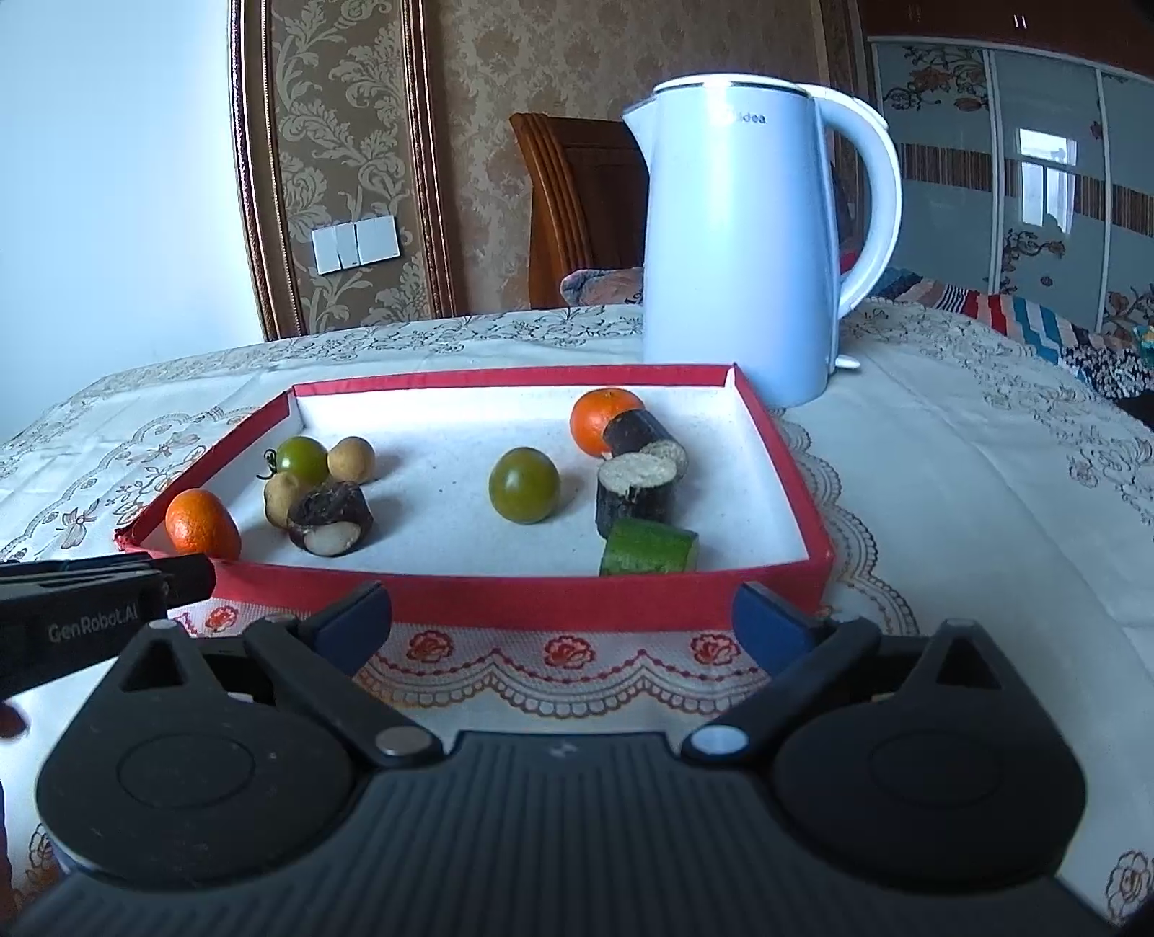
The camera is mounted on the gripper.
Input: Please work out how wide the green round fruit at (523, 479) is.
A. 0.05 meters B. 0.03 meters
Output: B
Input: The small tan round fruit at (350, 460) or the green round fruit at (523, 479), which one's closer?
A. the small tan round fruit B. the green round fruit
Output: B
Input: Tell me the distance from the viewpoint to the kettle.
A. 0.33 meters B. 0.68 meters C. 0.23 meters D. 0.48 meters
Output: A
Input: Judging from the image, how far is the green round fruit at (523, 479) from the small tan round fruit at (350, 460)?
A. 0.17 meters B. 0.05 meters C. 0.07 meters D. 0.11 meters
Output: D
